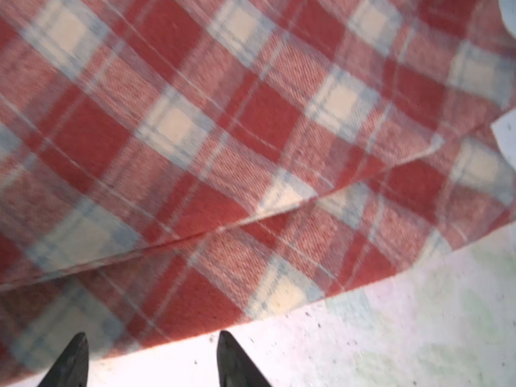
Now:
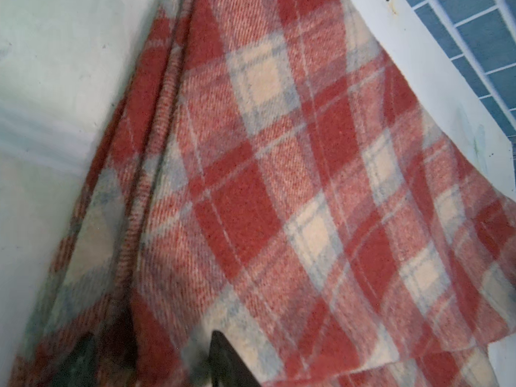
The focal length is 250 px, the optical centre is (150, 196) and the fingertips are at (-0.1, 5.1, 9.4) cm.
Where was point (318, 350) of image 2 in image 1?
[180, 214]
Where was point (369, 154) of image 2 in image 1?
[217, 25]
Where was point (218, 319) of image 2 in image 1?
[72, 221]
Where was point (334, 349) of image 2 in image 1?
[201, 208]
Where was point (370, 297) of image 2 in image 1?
[264, 151]
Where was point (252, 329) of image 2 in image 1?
[106, 218]
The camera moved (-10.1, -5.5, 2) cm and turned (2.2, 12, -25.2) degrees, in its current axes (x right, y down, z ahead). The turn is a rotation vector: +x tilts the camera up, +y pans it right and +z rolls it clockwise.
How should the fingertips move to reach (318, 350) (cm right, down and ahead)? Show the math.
Match in image 1: (180, 214)
Lens distortion: small
With the camera's turn undone = (180, 214) rotated by (-2.2, -12, 25.2) degrees = (116, 223)
Disparity in x = 116 - 318 = -202 px
Pixels from centre = 116 - 150 = -34 px
Depth = (focal length × move right - pixels from centre × move ahead) / disparity = (250 × (-10.1) - (-34) × 2) / (-202) = (-2525 - (-68)) / (-202) = -2457 / (-202) = 12.2 cm
Right of the camera ≈ 8.2 cm
Down from the camera ≈ 7.0 cm
Offset = (right, down, depth) - fingertips = (8.2, 7.0, 12.2) - (-0.1, 5.1, 9.4) = (8.3, 1.9, 2.8) cm
Is that point where the fingertips would close? no
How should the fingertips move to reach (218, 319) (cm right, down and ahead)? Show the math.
Match in image 1: (72, 221)
Lens distortion: small
With the camera's turn undone = (72, 221) rotated by (-2.2, -12, 25.2) degrees = (5, 182)
Disparity in x = 5 - 218 = -213 px
Pixels from centre = 5 - 150 = -145 px
Depth = (focal length × move right - pixels from centre × move ahead) / disparity = (250 × (-10.1) - (-145) × 2) / (-213) = (-2525 - (-290)) / (-213) = -2235 / (-213) = 10.5 cm
Right of the camera ≈ 2.9 cm
Down from the camera ≈ 4.8 cm
Offset = (right, down, depth) - fingertips = (2.9, 4.8, 10.5) - (-0.1, 5.1, 9.4) = (3.0, -0.3, 1.1) cm
Is that point where the fingertips would close? maybe
